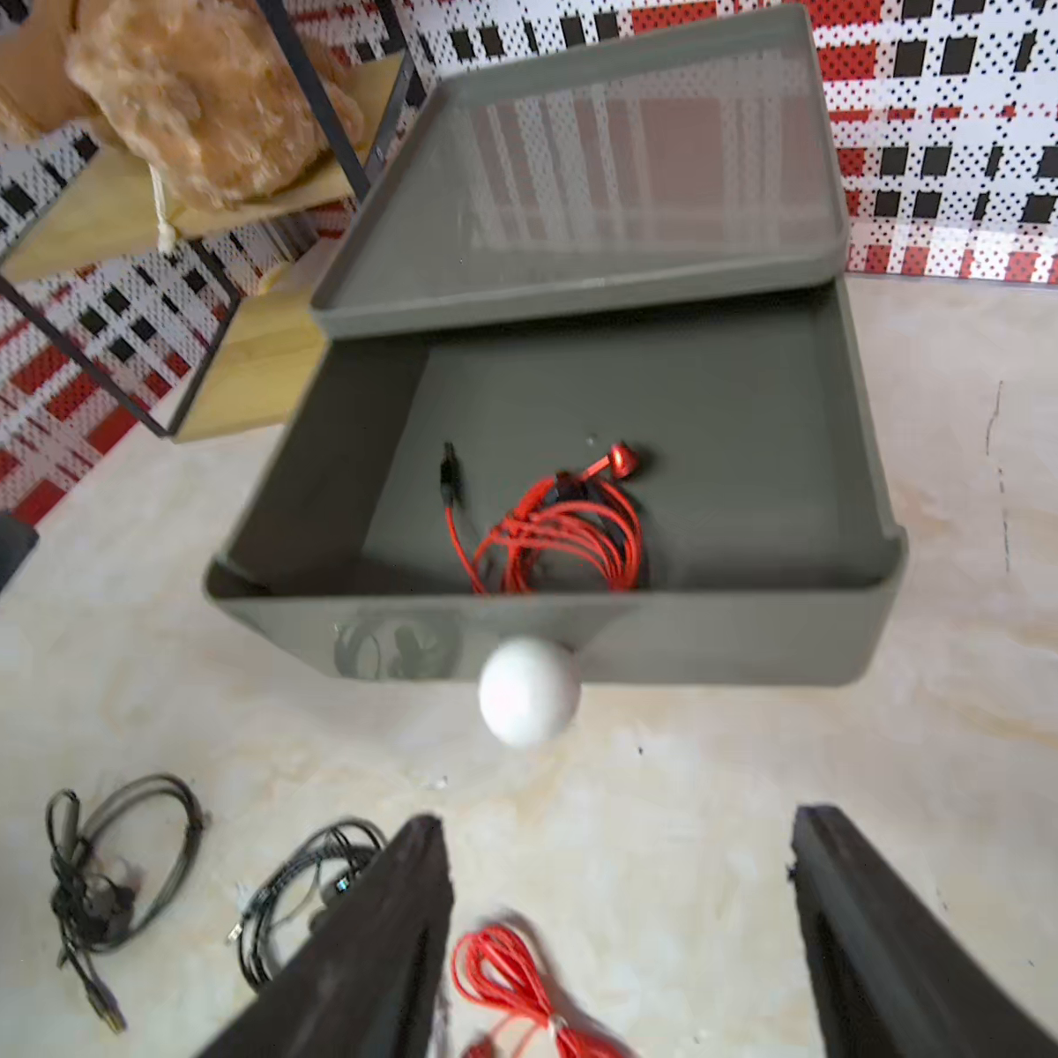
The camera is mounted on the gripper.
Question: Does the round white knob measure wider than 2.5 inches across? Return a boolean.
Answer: False

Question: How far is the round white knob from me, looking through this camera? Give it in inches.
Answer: About 6.3 inches

